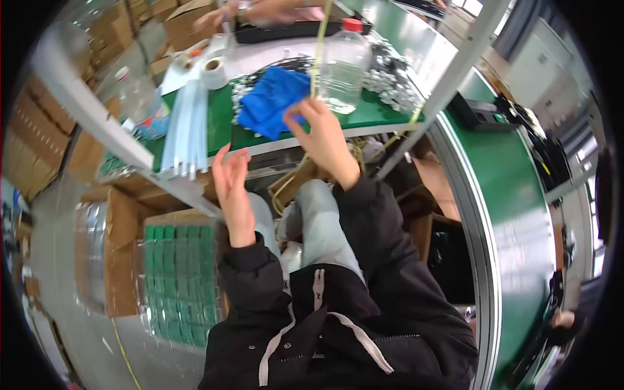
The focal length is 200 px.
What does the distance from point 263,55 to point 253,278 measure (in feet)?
1.947

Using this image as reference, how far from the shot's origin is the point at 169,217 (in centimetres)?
81.1

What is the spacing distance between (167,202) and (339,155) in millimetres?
1319

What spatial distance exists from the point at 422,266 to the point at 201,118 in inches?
22.37

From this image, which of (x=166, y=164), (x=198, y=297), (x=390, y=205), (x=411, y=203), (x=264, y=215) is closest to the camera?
(x=390, y=205)

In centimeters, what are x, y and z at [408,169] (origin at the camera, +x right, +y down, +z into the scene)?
(67.3, -16.8, 120.4)

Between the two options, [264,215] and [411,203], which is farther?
[411,203]

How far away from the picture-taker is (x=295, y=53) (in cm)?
47.0

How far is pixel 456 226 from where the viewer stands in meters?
0.620

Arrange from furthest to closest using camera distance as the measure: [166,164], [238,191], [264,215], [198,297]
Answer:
1. [198,297]
2. [264,215]
3. [166,164]
4. [238,191]

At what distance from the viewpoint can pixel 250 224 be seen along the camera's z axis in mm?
301

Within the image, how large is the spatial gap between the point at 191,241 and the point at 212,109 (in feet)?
2.006

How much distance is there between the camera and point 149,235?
0.767 meters

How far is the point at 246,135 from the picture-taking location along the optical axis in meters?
0.411

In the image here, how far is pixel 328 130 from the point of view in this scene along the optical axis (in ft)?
0.911

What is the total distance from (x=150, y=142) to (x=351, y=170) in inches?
19.92

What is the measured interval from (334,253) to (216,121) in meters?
0.456

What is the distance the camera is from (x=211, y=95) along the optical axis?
45.7 centimetres

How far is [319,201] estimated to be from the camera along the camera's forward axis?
1.922 ft

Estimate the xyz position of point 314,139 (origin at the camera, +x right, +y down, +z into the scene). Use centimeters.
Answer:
(1.0, -7.8, 27.9)

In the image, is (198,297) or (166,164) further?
(198,297)

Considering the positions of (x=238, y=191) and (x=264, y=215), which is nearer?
(x=238, y=191)

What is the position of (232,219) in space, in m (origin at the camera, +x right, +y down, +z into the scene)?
(-0.107, 0.036, 0.273)
